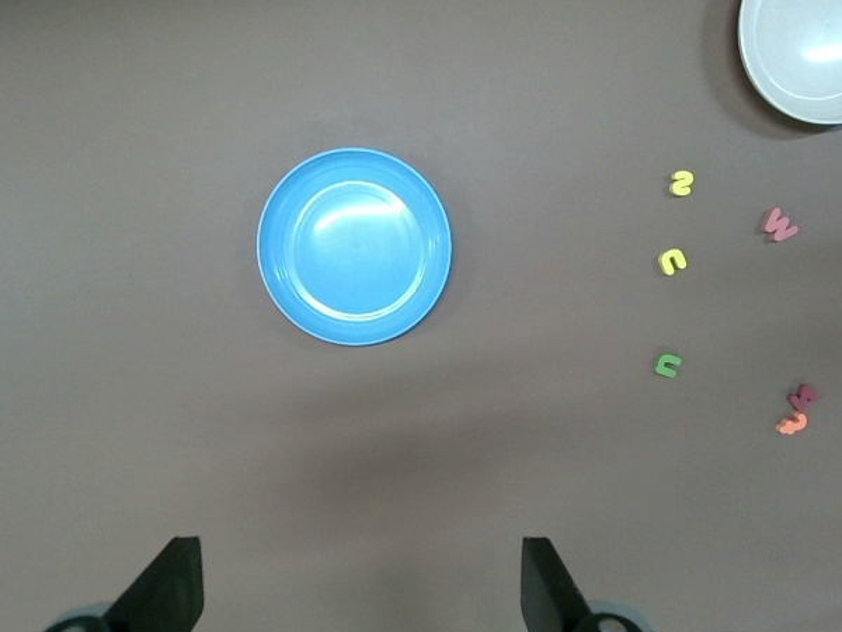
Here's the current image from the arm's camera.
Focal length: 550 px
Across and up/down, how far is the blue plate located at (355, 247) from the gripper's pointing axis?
left 3.4 centimeters, up 12.6 centimeters
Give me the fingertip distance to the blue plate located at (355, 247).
43.5 centimeters
